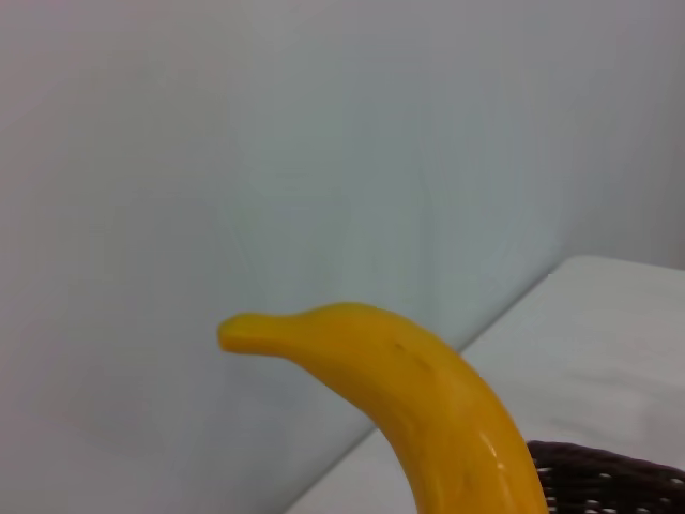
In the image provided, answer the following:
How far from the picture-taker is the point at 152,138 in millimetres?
323

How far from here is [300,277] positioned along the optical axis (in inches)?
16.70

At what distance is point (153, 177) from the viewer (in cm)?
32.9

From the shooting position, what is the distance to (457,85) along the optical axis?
49.4cm

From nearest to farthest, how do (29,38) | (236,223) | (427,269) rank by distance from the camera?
(29,38)
(236,223)
(427,269)

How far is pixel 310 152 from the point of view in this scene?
40.2 centimetres

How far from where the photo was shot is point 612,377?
54.7cm

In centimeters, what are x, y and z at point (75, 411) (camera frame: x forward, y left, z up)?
(33.0, 13.0, -7.6)

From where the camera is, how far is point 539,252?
2.200 ft

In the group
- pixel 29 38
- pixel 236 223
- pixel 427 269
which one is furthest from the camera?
pixel 427 269

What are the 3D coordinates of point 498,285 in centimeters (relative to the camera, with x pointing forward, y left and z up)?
(62.5, -15.6, -2.4)

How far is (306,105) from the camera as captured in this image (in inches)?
15.34

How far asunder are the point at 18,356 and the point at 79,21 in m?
0.152

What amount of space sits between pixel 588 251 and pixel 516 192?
205 mm

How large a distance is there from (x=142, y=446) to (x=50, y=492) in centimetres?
5.3

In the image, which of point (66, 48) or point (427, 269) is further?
point (427, 269)

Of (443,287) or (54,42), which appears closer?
(54,42)

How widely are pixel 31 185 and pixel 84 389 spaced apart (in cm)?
10.7

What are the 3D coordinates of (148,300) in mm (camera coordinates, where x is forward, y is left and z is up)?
(345, 99, -21)

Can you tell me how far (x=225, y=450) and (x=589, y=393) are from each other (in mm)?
297

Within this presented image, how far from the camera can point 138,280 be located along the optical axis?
33.8 centimetres

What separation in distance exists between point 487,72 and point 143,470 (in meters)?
0.381

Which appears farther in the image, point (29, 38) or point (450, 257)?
point (450, 257)
